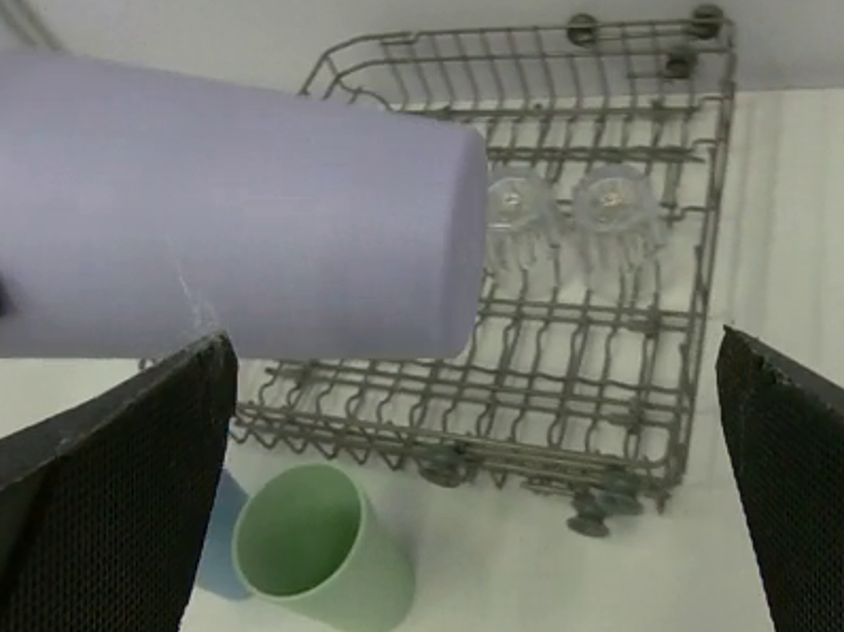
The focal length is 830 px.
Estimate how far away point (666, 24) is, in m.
0.78
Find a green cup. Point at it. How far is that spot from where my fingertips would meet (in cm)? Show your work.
Where the fingertips would meet: pixel (471, 349), depth ≈ 14.9 cm
Green cup: pixel (312, 550), depth ≈ 56.2 cm
Ahead = object depth - fingertip depth = 56.2 - 14.9 = 41.3 cm
Right of the fingertips ≈ -11.3 cm
Down from the fingertips ≈ 19.5 cm
Straight-line distance = sqrt(ahead^2 + right^2 + down^2) = sqrt(41.3^2 + (-11.3)^2 + 19.5^2) = 47.0 cm
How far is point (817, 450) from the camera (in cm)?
10.3
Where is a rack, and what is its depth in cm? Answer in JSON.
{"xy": [567, 399], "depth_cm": 64.4}
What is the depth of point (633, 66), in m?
0.83
